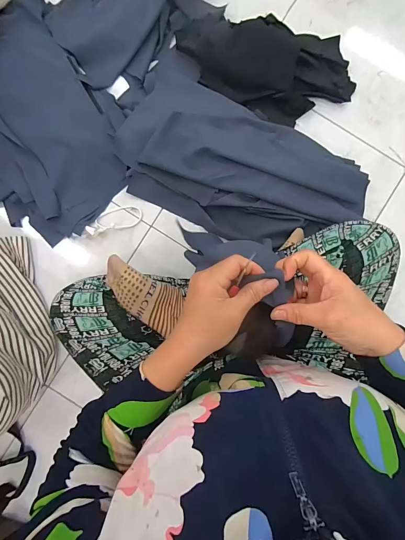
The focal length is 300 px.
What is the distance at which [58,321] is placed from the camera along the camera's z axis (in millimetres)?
497

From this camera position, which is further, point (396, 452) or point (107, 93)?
point (107, 93)

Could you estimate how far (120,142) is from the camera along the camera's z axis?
602 millimetres

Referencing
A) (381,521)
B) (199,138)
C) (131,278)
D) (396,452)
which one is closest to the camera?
(381,521)

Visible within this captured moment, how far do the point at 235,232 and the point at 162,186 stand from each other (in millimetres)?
180

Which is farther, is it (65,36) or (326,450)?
(65,36)

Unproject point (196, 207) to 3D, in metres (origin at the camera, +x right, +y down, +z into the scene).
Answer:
(-0.013, -0.130, 0.613)

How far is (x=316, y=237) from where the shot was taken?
0.488 m

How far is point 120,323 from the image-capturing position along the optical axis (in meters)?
0.488

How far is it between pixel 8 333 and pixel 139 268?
267 millimetres

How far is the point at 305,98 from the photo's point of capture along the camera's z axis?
609 mm

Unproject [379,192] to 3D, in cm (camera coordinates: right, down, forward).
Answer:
(37.7, -16.5, 62.8)

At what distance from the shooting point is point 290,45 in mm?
578

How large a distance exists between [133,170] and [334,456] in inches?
22.48

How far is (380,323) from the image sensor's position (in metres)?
0.275

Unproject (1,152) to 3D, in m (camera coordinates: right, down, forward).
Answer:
(-0.412, -0.242, 0.604)

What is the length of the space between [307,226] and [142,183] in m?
0.351

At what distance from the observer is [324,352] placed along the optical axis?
0.482m

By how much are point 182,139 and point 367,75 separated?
426mm

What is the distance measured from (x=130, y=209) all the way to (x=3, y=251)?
27.2cm

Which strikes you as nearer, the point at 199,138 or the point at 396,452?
the point at 396,452

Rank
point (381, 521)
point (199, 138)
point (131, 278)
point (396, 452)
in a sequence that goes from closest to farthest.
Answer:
point (381, 521)
point (396, 452)
point (131, 278)
point (199, 138)

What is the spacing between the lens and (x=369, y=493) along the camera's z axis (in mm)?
186
